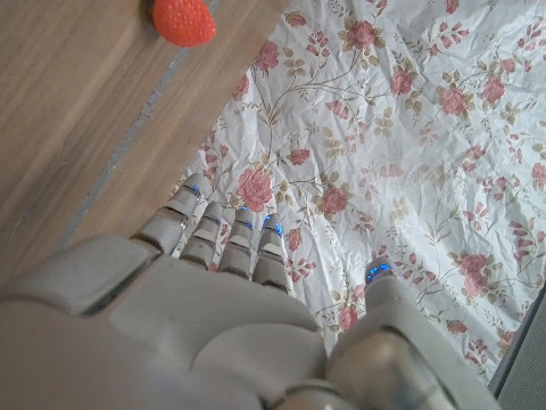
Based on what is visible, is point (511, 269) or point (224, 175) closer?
point (224, 175)

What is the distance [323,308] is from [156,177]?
0.414 m

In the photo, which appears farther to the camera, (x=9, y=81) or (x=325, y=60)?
(x=325, y=60)

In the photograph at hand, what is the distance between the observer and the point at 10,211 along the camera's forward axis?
170 mm

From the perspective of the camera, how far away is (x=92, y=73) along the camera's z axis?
177 mm

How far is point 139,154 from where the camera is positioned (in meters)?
0.301

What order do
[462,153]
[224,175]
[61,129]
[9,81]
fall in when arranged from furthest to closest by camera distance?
[462,153], [224,175], [61,129], [9,81]

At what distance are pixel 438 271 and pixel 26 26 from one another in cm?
72.0

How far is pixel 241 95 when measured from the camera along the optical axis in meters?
0.552

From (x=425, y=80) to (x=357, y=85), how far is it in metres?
0.149

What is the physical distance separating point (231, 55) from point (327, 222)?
35.7 cm

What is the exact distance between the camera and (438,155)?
0.593 meters

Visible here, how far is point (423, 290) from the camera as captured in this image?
594mm

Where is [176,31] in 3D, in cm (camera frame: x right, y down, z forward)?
(-7.4, -12.2, 19.4)

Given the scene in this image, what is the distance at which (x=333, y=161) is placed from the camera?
56.4 centimetres

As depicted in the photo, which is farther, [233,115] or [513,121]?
[513,121]

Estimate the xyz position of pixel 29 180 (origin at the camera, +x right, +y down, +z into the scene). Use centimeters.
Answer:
(-17.3, -1.6, 17.2)

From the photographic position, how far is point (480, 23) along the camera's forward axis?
59.2 centimetres

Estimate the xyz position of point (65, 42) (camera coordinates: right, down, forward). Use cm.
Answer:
(-12.3, -8.9, 14.7)

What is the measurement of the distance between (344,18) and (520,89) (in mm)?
426

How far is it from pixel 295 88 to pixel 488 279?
598 millimetres

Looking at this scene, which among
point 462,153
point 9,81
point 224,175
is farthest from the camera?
point 462,153

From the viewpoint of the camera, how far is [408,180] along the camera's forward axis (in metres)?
0.594
